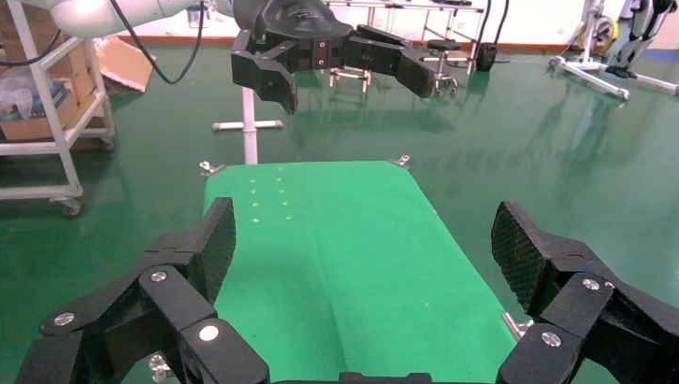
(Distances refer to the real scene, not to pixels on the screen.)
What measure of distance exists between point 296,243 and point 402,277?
10.61 inches

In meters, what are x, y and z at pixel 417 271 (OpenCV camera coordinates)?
(0.172, 0.176, 0.902)

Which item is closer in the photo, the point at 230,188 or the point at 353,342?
the point at 353,342

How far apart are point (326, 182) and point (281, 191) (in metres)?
0.137

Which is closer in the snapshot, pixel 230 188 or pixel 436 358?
pixel 436 358

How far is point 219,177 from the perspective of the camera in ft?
4.146

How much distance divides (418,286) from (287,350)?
0.302 meters

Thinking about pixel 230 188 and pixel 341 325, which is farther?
pixel 230 188

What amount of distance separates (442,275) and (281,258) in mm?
362

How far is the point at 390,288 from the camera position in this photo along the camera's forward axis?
0.856m

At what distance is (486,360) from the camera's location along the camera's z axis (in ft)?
2.316

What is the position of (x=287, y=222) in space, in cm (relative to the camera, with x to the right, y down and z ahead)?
(-13.6, 8.0, 106.5)

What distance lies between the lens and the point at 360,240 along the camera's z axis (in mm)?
995

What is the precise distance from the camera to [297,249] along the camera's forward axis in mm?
966

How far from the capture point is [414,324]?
773 millimetres

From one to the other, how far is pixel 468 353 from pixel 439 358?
0.054m

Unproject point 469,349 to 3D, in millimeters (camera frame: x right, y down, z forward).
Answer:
(231, 282, 726)

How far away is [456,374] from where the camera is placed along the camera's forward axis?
2.243 feet

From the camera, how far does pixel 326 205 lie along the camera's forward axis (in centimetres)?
113.2

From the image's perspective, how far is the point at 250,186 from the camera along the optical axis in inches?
48.02

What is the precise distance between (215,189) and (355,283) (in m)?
0.564
